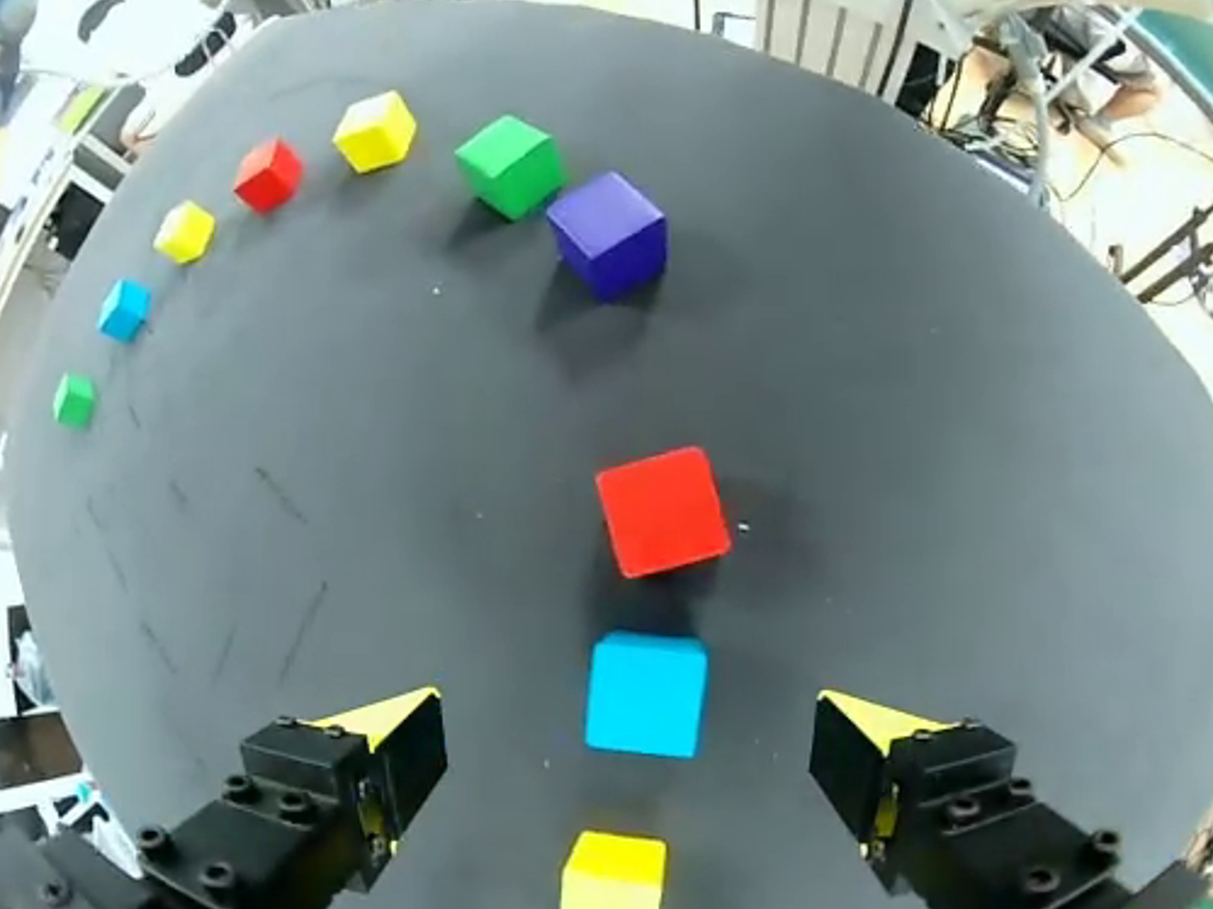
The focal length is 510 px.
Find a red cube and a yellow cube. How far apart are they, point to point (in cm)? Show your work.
Red cube: pixel (667, 514), depth ≈ 13.5 cm
Yellow cube: pixel (613, 890), depth ≈ 12.3 cm
Difference across the image ≈ 11.5 cm
Depth difference = 13.5 − 12.3 = 1.2 cm
Total distance = √(difference across the image² + depth difference²) = √(11.5² + 1.2²) = 11.6 cm
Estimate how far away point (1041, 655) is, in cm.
14.2
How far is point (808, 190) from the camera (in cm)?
17.4
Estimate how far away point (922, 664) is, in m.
0.15
